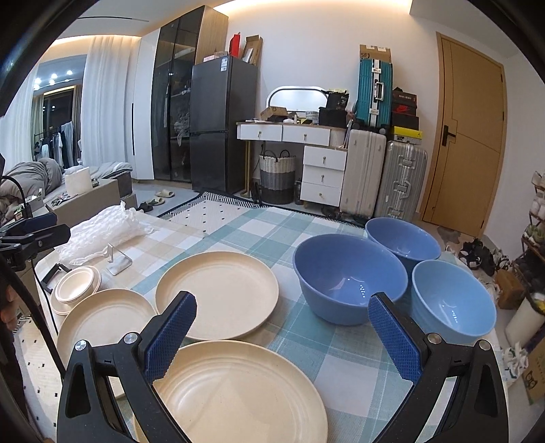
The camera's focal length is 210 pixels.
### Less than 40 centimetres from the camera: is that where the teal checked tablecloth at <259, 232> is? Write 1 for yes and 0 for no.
0

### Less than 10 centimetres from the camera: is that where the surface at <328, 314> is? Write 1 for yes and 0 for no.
0

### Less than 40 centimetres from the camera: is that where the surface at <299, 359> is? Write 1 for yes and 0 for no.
1

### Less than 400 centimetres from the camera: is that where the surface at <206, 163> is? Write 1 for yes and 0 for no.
1

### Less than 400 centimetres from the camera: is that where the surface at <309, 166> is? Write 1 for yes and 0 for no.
1

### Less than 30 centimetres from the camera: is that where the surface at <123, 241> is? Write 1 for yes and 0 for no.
0

